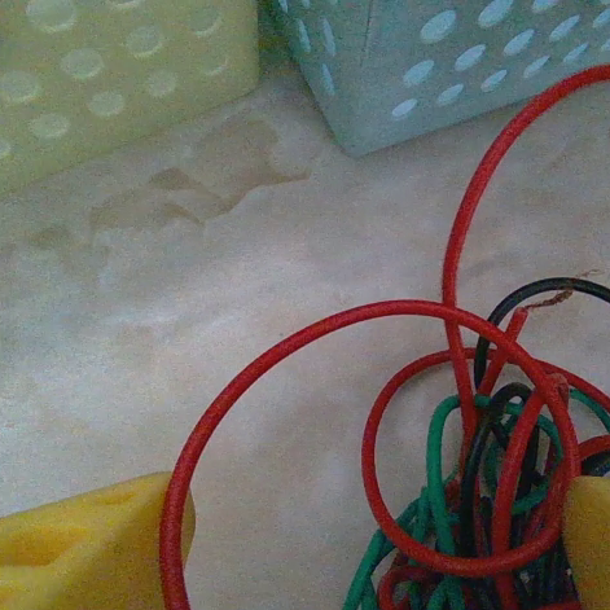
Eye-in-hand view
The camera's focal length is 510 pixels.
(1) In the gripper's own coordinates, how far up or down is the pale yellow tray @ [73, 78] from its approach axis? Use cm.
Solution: Up by 7.0 cm
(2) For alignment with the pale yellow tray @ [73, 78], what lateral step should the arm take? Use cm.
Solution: Left by 7.0 cm
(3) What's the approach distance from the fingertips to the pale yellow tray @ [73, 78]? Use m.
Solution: 0.058 m
